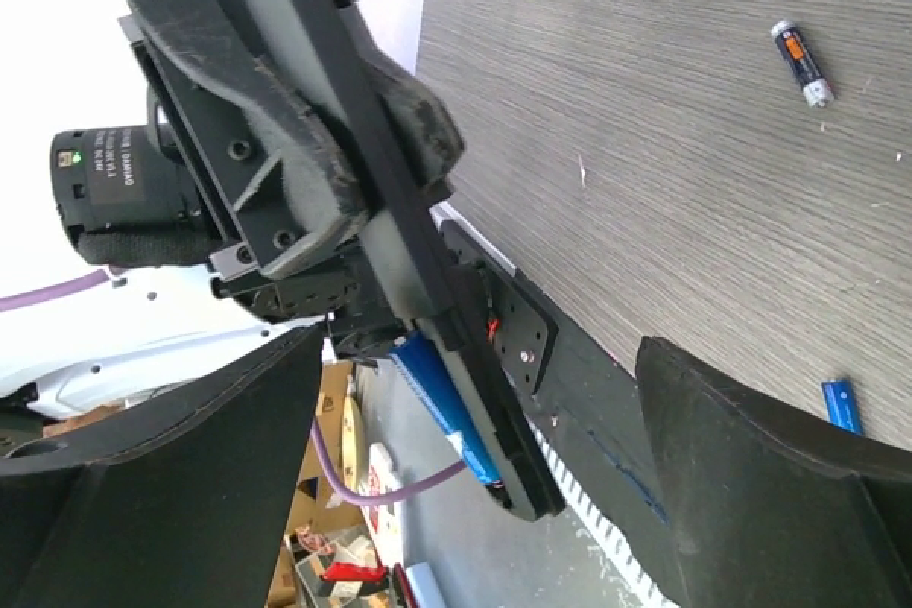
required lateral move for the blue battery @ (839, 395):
Right.
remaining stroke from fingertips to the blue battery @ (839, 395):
3.7 cm.
